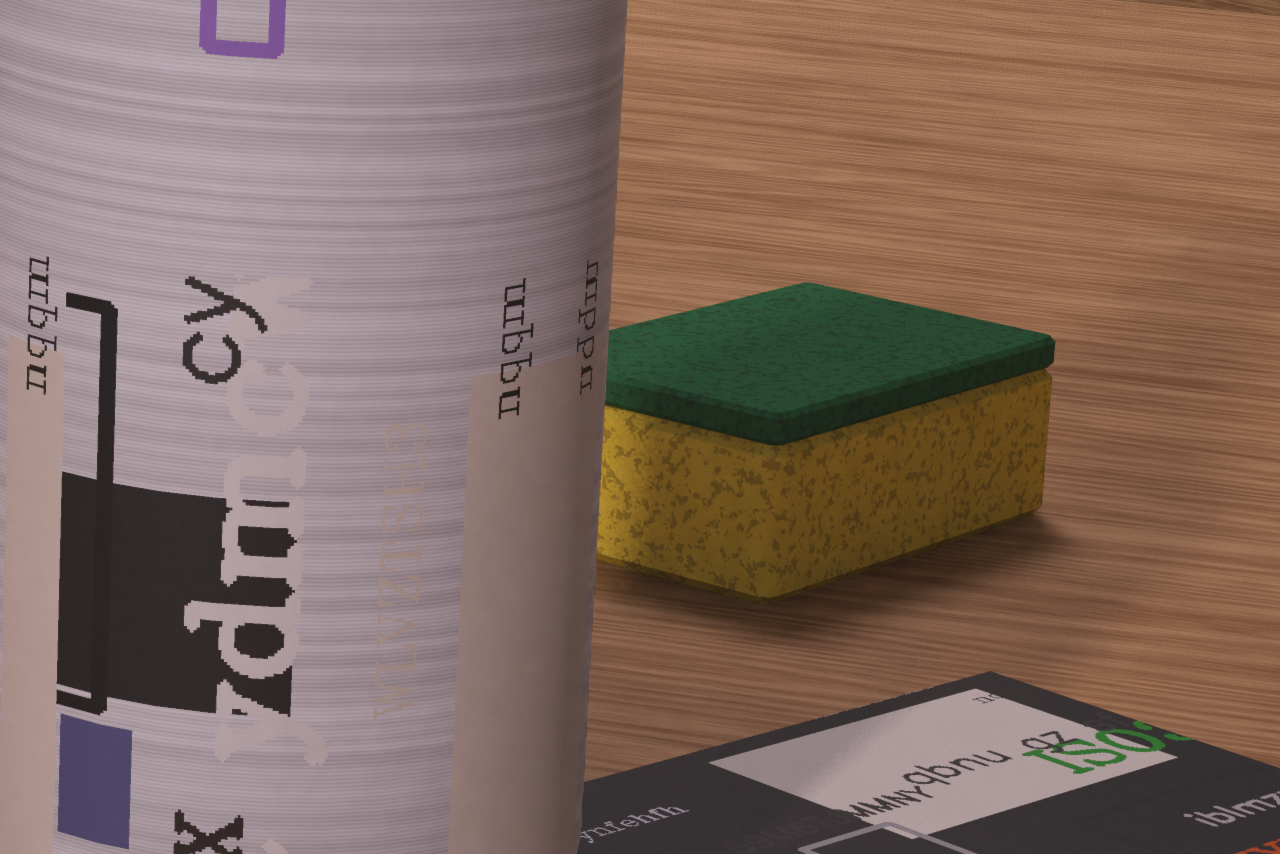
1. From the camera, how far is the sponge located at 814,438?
About 31.0 inches from the camera.
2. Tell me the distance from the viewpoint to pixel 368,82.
The camera is 19.2 inches from pixel 368,82.
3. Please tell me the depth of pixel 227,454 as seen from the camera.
About 19.5 inches from the camera.
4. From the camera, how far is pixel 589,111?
It's about 20.0 inches away.
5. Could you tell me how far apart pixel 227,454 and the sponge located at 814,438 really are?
Roughly 11.9 inches in a straight line.
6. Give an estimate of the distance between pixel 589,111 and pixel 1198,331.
About 20.6 inches.
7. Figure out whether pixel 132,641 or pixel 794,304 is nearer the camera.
It's pixel 132,641.
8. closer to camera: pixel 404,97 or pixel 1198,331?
I'd say pixel 404,97.
